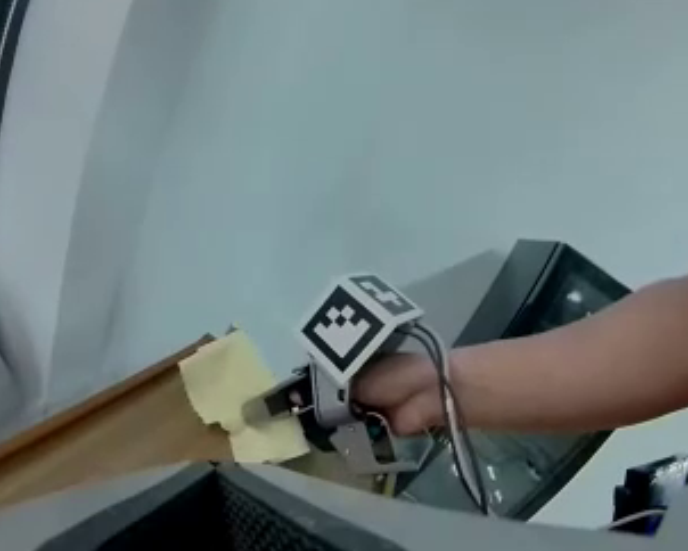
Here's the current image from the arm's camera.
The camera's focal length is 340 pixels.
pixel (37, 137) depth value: 11.7 inches
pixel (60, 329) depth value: 13.3 inches
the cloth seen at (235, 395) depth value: 13.2 inches
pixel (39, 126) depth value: 11.5 inches
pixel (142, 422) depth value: 10.3 inches
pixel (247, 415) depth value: 12.9 inches
